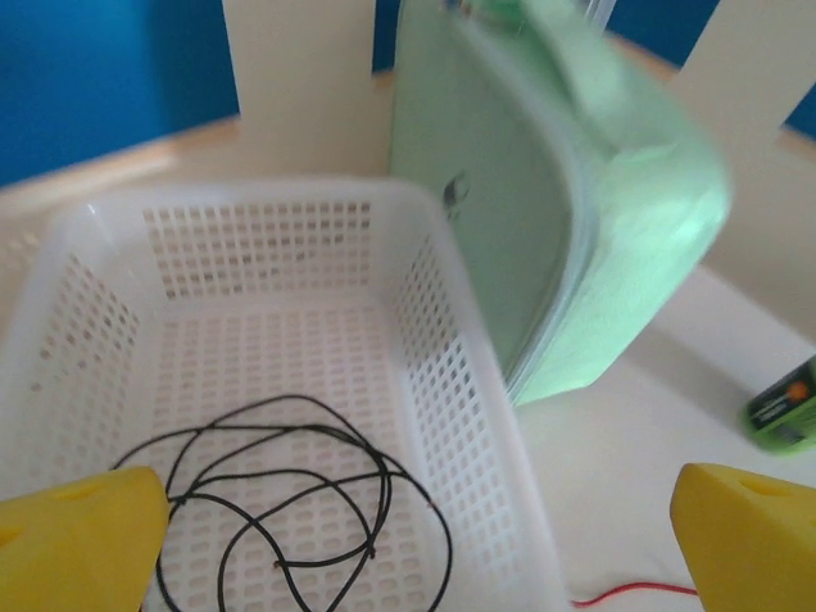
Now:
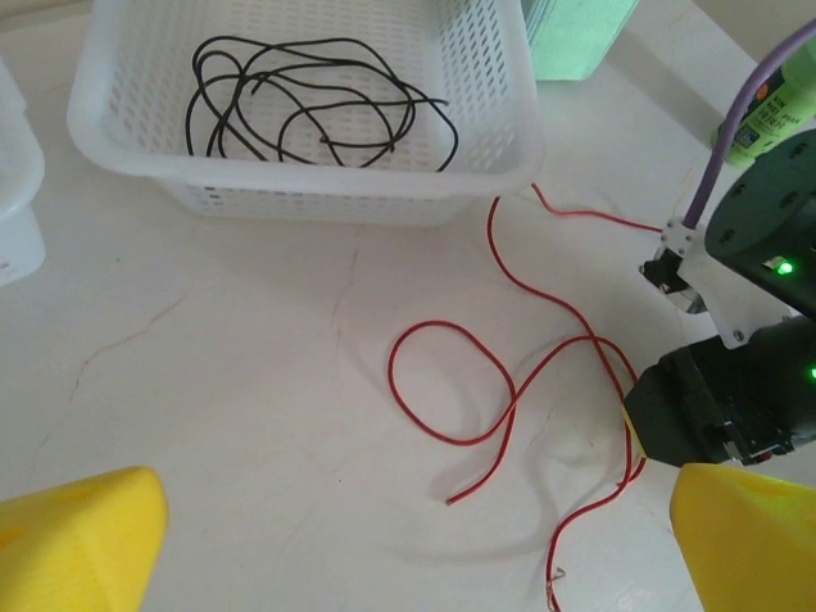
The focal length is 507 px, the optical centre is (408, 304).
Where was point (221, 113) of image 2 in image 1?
hidden
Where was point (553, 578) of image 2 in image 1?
out of view
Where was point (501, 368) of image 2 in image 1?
out of view
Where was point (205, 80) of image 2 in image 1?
hidden
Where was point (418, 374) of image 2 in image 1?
out of view
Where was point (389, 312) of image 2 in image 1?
out of view
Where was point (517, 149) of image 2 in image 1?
out of view
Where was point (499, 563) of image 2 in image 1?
out of view
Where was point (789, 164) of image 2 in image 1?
moved
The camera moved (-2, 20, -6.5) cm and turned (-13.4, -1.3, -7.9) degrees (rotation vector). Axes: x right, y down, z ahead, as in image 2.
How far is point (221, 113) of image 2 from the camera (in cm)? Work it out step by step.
Same point in image 1: hidden, so can't triangulate
Depth ~ 39.2 cm
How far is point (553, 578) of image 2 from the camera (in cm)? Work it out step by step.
Same point in image 1: out of view, so can't triangulate
Depth ~ 30.7 cm
